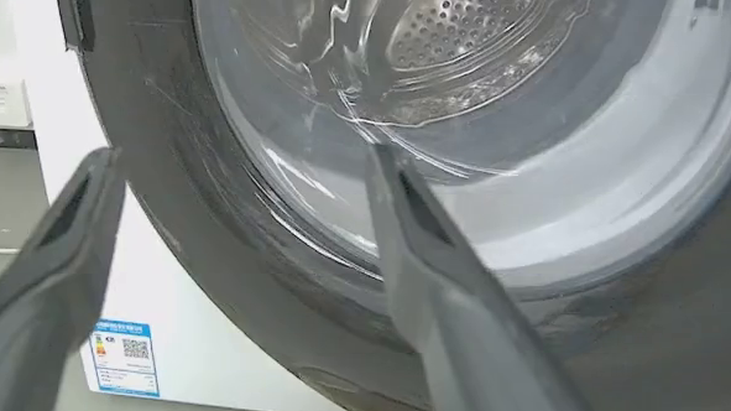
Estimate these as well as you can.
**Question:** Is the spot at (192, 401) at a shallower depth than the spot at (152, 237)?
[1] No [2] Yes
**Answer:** [1]

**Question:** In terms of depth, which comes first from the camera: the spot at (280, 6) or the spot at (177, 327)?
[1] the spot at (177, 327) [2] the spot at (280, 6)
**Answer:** [2]

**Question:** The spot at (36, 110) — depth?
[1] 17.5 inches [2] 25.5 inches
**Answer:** [1]

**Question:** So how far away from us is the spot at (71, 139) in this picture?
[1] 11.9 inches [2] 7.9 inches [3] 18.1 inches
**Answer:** [3]

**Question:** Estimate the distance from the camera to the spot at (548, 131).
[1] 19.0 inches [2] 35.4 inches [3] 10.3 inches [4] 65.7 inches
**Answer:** [1]

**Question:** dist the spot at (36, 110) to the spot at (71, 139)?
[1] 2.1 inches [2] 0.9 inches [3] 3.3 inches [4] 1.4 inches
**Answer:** [4]

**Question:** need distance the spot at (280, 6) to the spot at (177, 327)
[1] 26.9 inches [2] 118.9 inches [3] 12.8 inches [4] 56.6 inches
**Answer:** [3]

